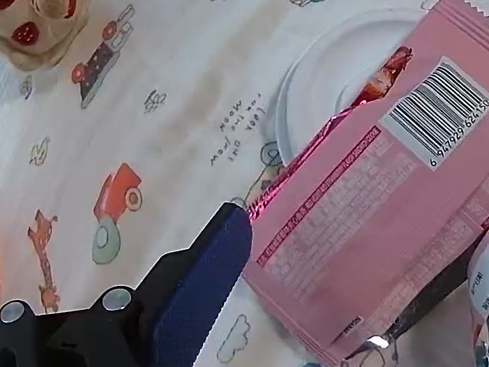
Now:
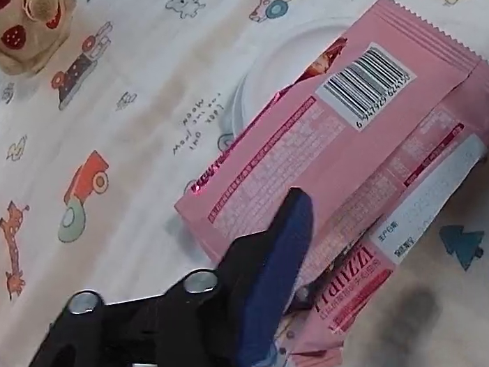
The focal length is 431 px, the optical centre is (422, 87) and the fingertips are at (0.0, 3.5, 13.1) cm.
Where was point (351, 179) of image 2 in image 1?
[424, 225]
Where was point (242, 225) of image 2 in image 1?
[298, 275]
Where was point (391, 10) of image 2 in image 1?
[461, 11]
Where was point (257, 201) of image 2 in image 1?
[315, 250]
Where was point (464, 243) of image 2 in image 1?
out of view
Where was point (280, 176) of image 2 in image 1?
[342, 222]
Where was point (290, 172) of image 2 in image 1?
[354, 219]
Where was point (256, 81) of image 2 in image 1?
[303, 85]
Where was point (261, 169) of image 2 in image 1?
[318, 213]
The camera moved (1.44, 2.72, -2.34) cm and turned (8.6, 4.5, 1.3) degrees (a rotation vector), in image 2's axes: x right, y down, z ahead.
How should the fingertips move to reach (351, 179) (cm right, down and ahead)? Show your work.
Same point in image 1: (424, 225)
Lens distortion: small
Without the rotation = (424, 225) rotated by (-8.6, -4.5, -1.3) degrees = (393, 301)
Shift in y = 301 - 179 = 122 px
Pixels from centre = 301 - 87 = 214 px
Depth = (focal length * move down - pixels from centre * move ahead) / shift = (431 * 2.72 - 214 * (-2.34)) / 122 = (1172.32 - (-500.76)) / 122 = 1673.08 / 122 = 13.7 cm
Right of the camera = (x - centre x) * depth / focal length = (351 - 422) * 13.7 / 431 = -2.3 cm
Down from the camera = (y - centre y) * depth / focal length = (179 - 87) * 13.7 / 431 = 2.9 cm
Offset = (right, down, depth) - fingertips = (-2.3, 2.9, 13.7) - (0.0, 3.5, 13.1) = (-2.3, -0.6, 0.6) cm
Would closing now pinch that exact spot? maybe
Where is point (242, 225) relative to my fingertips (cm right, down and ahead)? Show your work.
Same point in image 1: (298, 275)
Lens distortion: significant, but it mostly cancels in the depth
Without the rotation = (298, 275) rotated by (-8.6, -4.5, -1.3) degrees = (254, 368)
Shift in y = 368 - 225 = 143 px
Pixels from centre = 368 - 87 = 281 px
Depth = (focal length * move down - pixels from centre * move ahead) / shift = (431 * 2.72 - 281 * (-2.34)) / 143 = (1172.32 - (-657.54)) / 143 = 1829.86 / 143 = 12.8 cm
Right of the camera ≈ -6.0 cm
Down from the camera ≈ 4.6 cm
Offset = (right, down, depth) - fingertips = (-6.0, 4.6, 12.8) - (0.0, 3.5, 13.1) = (-6.0, 1.1, -0.3) cm
Would closing now pinch that exact spot? no
